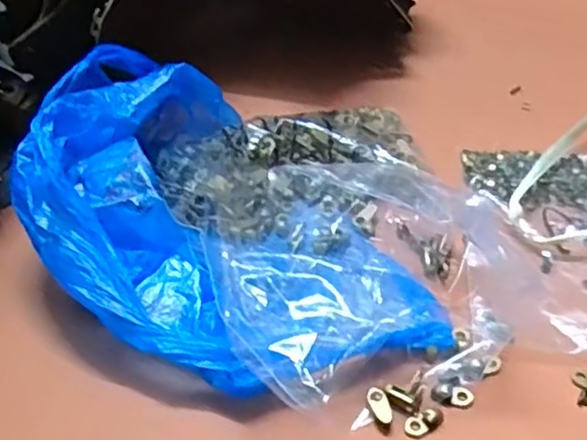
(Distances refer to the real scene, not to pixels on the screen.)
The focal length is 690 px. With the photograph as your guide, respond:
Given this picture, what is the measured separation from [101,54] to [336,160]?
0.152 m

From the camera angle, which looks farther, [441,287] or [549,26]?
[549,26]

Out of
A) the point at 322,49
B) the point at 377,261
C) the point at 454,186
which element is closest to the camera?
the point at 377,261

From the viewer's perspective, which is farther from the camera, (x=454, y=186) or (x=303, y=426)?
(x=454, y=186)

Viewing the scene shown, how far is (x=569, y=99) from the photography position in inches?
19.14

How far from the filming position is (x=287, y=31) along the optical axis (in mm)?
602

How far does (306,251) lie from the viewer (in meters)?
0.382

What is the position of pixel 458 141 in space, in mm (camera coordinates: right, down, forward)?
(108, -51, 451)

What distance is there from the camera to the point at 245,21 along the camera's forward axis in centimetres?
59.0

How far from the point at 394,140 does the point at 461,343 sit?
0.153 metres

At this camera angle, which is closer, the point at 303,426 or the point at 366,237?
the point at 303,426

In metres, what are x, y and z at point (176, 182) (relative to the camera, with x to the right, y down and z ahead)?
(-0.072, -0.023, 0.421)

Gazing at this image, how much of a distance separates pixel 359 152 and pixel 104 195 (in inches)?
6.02

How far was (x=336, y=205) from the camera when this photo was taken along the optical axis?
407 millimetres

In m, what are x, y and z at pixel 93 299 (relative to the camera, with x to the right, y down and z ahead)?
(-0.093, 0.037, 0.318)

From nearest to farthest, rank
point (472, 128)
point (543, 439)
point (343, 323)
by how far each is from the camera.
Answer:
point (543, 439) < point (343, 323) < point (472, 128)

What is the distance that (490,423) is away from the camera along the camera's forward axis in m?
0.306

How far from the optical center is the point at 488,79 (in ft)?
1.676

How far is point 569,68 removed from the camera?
517 mm

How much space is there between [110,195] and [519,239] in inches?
8.73

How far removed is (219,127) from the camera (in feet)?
1.496

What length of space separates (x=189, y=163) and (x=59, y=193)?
0.104 m

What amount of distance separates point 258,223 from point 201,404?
4.77 inches
